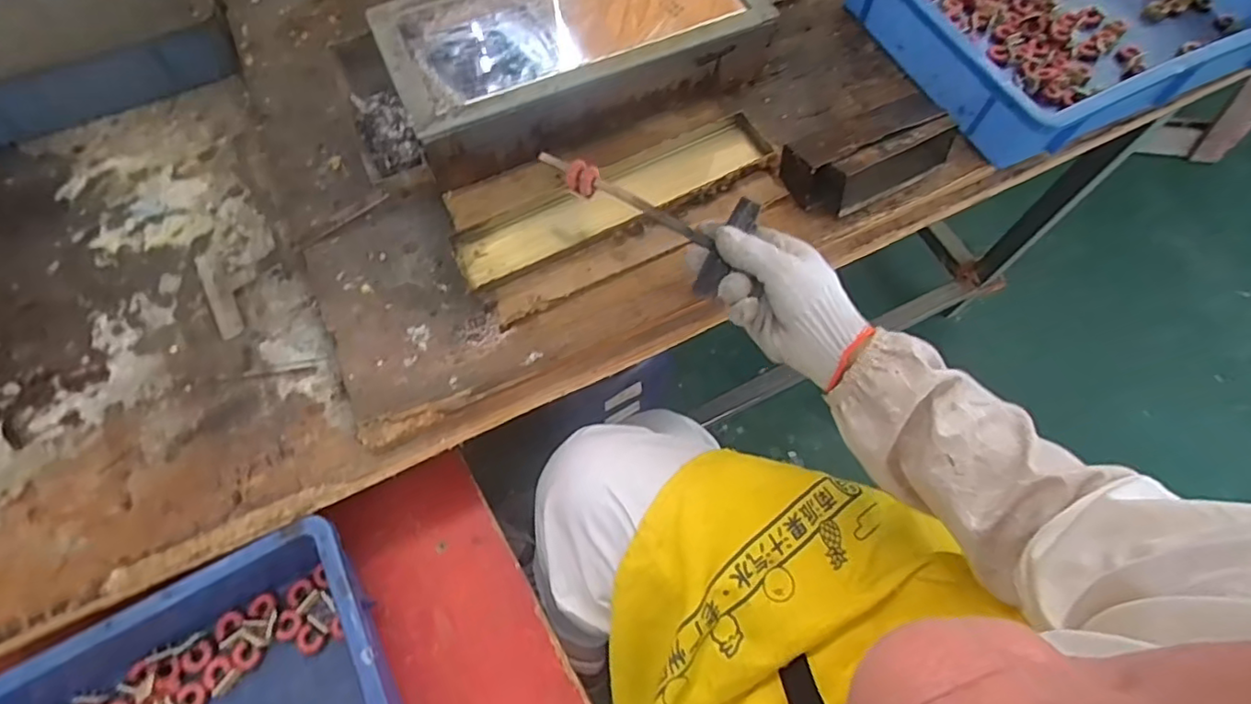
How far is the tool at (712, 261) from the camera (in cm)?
48.5
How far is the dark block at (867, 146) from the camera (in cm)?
55.1
